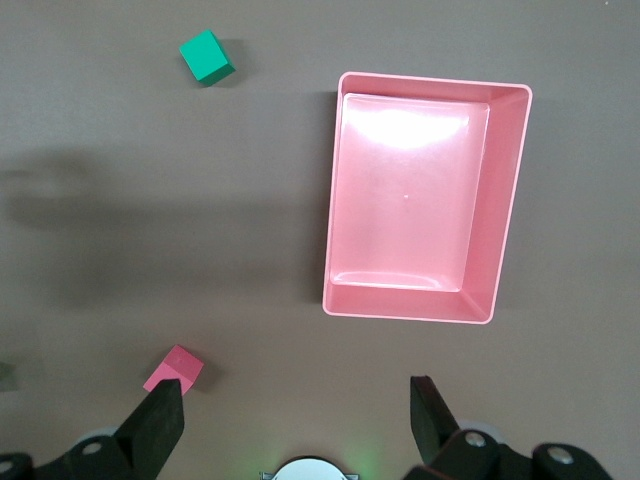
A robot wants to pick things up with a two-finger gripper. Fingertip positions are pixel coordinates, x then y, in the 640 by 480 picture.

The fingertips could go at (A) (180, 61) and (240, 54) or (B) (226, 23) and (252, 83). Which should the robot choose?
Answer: A

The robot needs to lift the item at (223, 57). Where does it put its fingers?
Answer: [[189, 72], [232, 47]]

